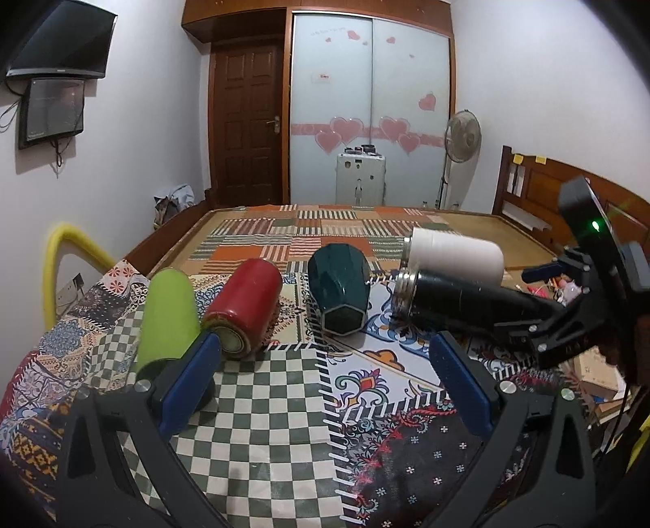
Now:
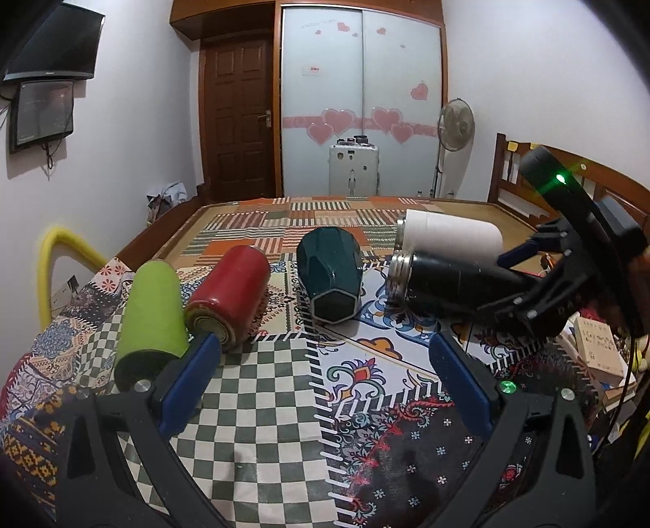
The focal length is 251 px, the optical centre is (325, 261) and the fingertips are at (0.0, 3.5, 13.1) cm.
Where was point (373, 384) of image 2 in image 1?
[378, 393]
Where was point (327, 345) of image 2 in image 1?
[336, 356]
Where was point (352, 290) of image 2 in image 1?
[360, 305]
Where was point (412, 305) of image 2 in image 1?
[415, 320]
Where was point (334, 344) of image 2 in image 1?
[342, 355]
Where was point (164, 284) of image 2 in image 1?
[179, 292]
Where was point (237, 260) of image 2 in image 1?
[251, 273]
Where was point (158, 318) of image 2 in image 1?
[177, 327]
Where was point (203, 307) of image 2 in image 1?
[221, 318]
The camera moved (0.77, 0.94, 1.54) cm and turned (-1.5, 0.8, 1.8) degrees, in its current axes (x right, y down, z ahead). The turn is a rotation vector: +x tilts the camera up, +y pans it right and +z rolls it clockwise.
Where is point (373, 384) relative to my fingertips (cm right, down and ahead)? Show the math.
Same point in image 1: (378, 393)
Lens distortion: too large to triangulate
Depth ≈ 17.5 cm
Right of the camera ≈ 3.8 cm
Down from the camera ≈ 9.6 cm
From the fingertips = (right, down, depth) - fingertips = (3.8, 9.6, 17.5) - (0.0, 3.5, 13.1) = (3.8, 6.1, 4.4) cm
Between the fingers? no
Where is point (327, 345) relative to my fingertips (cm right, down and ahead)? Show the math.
Same point in image 1: (336, 356)
Lens distortion: small
Without the rotation = (336, 356) rotated by (1.5, -0.8, -1.8) degrees = (335, 348)
Parallax in x = 335 - 327 = 8 px, too small to triangulate
Depth ≈ 21.5 cm
Right of the camera ≈ 0.2 cm
Down from the camera ≈ 7.5 cm
From the fingertips = (right, down, depth) - fingertips = (0.2, 7.5, 21.5) - (0.0, 3.5, 13.1) = (0.2, 4.0, 8.4) cm
Between the fingers? no
